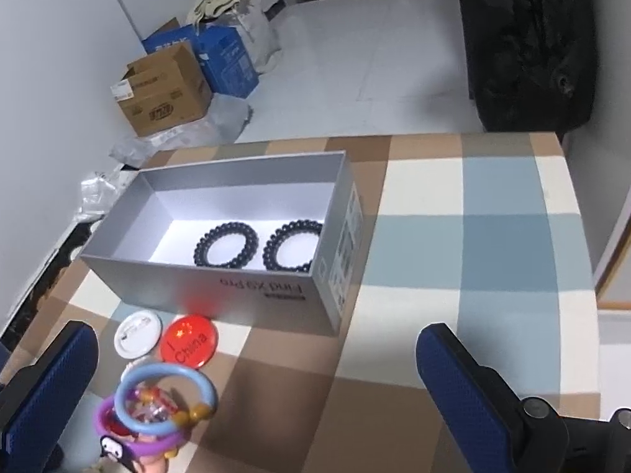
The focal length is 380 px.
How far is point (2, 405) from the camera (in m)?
0.06
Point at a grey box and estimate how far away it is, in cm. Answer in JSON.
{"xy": [143, 246], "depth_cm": 32.1}
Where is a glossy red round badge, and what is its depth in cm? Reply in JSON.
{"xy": [191, 336], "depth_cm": 24.6}
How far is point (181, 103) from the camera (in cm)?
116.4
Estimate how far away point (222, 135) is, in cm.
121.1
